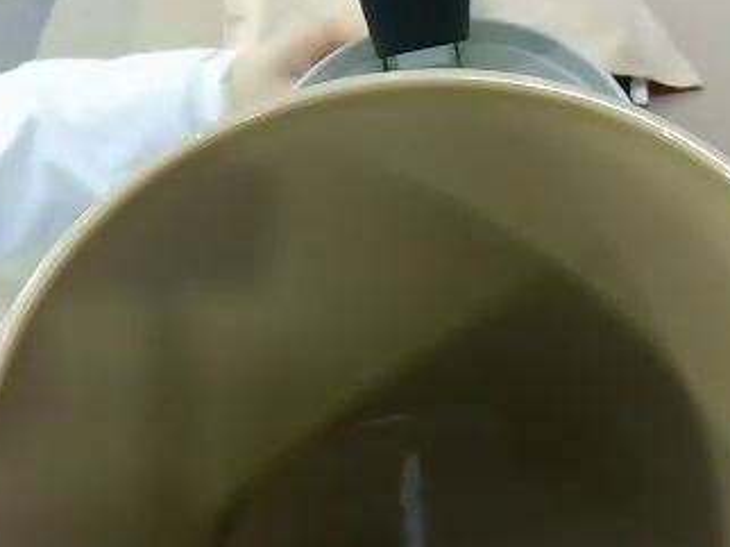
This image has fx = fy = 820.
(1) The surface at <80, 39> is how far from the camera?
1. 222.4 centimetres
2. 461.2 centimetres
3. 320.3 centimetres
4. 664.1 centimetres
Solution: 1
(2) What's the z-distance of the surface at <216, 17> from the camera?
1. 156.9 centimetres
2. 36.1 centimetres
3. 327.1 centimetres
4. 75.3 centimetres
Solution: 4
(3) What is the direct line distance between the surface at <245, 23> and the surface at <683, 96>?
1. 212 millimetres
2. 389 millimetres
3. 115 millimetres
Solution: 2
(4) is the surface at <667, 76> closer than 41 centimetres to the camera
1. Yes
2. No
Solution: 2
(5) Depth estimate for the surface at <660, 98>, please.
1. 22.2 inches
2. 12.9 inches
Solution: 1
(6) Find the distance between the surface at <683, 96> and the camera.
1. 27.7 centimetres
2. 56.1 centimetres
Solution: 2
